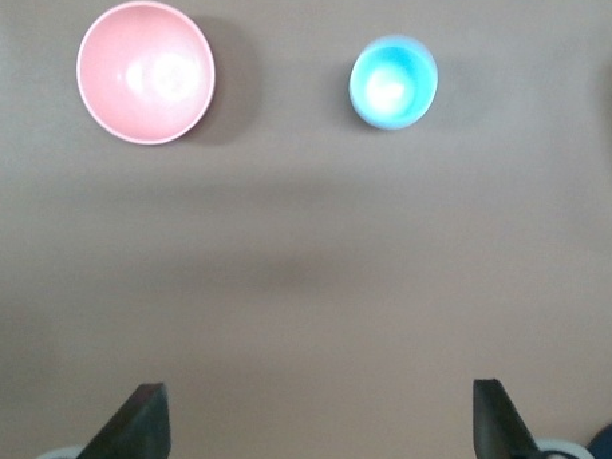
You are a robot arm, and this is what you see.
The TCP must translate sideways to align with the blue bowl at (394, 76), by 0.053 m right.
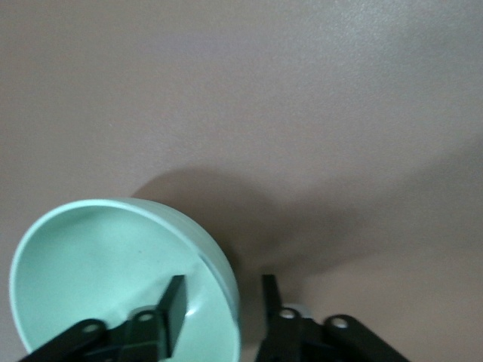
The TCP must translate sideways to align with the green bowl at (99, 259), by 0.082 m left.
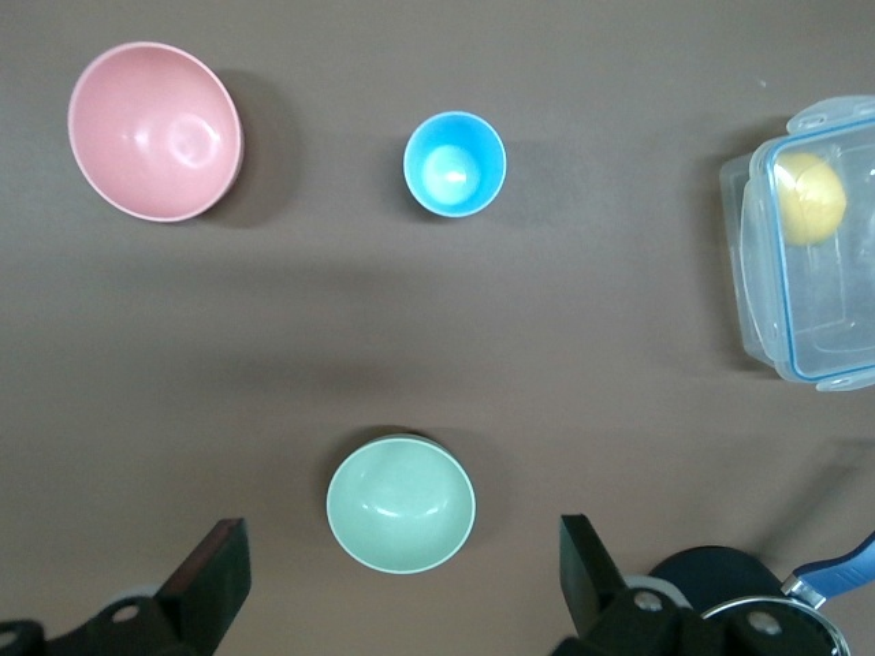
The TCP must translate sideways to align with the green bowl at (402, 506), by 0.024 m left.
